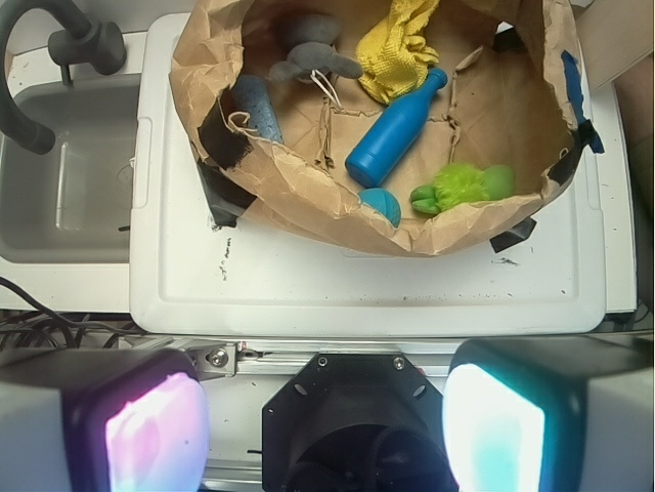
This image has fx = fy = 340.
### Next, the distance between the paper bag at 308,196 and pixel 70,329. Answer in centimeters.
27.7

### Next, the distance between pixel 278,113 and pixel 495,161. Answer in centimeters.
18.7

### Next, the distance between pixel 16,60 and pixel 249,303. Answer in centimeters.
37.4

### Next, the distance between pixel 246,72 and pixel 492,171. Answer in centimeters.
22.0

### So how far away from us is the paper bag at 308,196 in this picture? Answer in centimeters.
16.8

